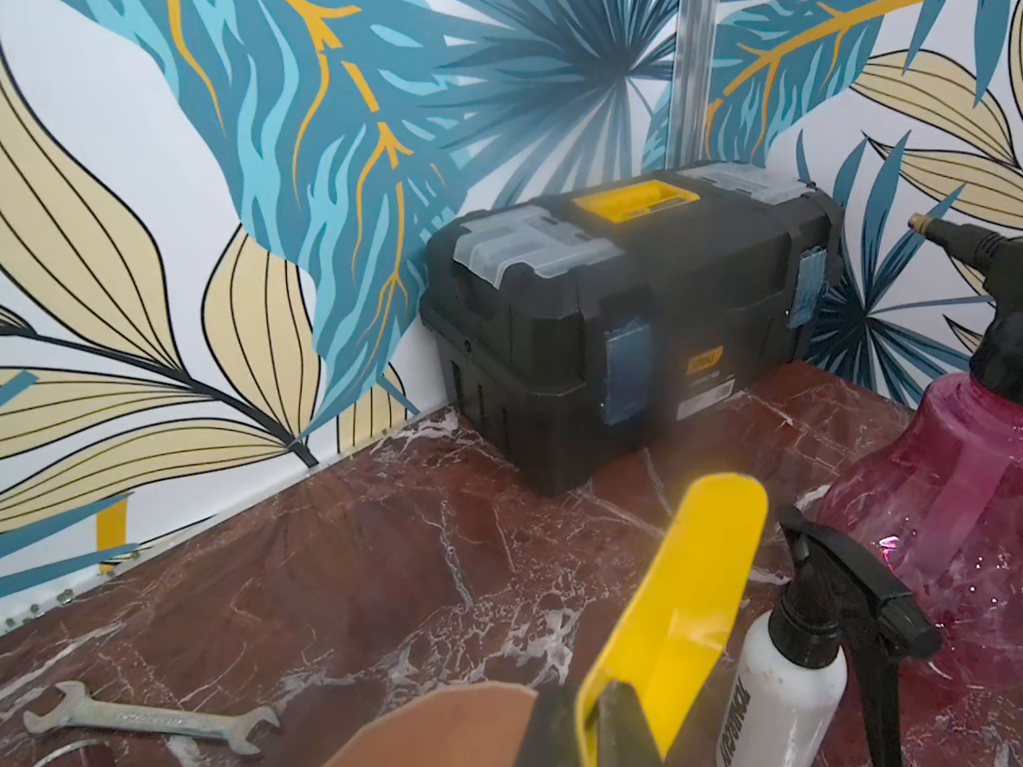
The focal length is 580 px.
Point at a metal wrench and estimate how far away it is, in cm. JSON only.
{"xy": [148, 718], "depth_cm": 34.5}
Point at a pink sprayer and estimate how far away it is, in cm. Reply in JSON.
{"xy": [985, 532], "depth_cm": 32.3}
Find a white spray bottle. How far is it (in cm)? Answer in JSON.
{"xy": [790, 723], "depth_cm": 27.8}
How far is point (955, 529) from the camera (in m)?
0.331
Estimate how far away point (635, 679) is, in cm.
9.9
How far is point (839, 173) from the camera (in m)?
0.653
